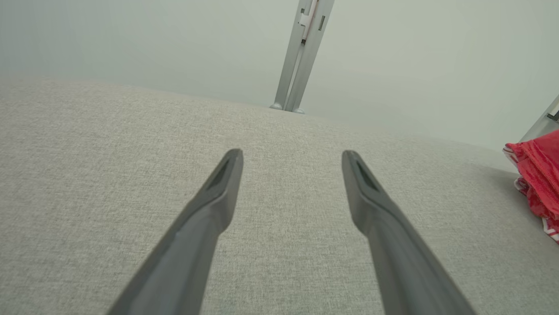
Operator: Given 50 centimetres, is the spot at <461, 178> nearer the camera than that? Return a boolean.
Robot: true
Operator: Along the viewing direction, how far away is the spot at <555, 157>?
Robot: Somewhere near 32.9 centimetres.
Operator: Of the spot at <262, 252> and the spot at <356, 168>, which has the smaller depth?
Robot: The spot at <356, 168> is nearer.
Operator: More than 44 centimetres between the camera and the spot at <170, 89>? Return a boolean.
Robot: true
Operator: Work out how far the spot at <187, 281> is from the camera's viewpoint.
Robot: Looks like 6.2 centimetres.
Operator: In three-dimensional space, how far apart are the spot at <555, 157> and the spot at <187, 281>?
Robot: It comes to 49.7 centimetres.
